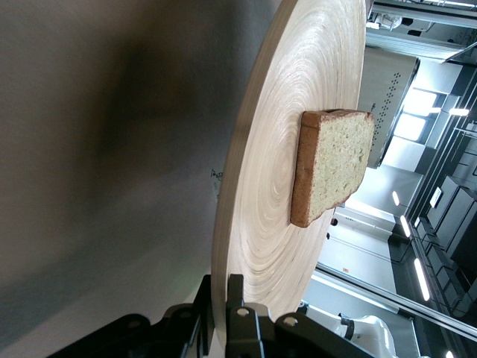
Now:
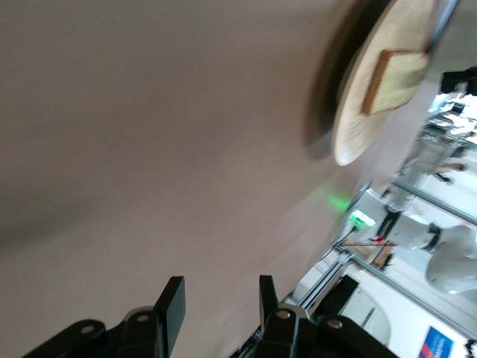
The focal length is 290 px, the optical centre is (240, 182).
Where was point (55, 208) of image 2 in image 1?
out of view
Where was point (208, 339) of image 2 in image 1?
out of view
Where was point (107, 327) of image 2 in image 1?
on the gripper
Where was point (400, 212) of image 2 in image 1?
[307, 307]
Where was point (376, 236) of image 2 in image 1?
hidden
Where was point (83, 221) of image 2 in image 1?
out of view
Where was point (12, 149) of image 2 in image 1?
out of view
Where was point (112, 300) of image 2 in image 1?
out of view
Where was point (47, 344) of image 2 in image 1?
on the gripper
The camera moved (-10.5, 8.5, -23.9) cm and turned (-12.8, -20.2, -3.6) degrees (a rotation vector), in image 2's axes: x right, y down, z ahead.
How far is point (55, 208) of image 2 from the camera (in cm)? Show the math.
Same point in image 1: out of view, so can't triangulate
Depth by eye ≈ 19.5 cm
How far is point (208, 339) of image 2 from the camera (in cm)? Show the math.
Same point in image 1: out of view, so can't triangulate
Depth by eye ≈ 56.6 cm
